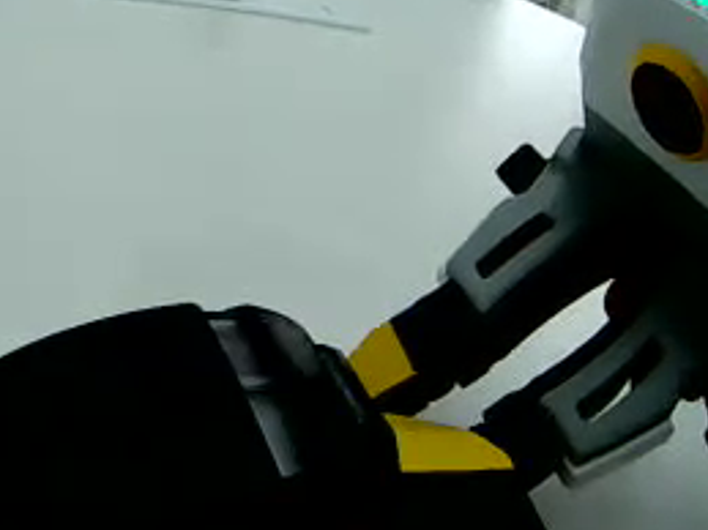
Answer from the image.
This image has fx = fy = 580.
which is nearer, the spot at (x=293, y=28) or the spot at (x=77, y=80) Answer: The spot at (x=77, y=80)
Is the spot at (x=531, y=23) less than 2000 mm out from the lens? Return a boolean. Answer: True
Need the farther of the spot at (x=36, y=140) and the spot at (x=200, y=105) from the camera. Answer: The spot at (x=200, y=105)
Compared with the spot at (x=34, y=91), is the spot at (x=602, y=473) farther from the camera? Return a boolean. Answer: False
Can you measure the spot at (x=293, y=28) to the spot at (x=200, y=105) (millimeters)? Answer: 209 mm
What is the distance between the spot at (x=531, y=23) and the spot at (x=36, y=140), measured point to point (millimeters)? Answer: 1181 mm
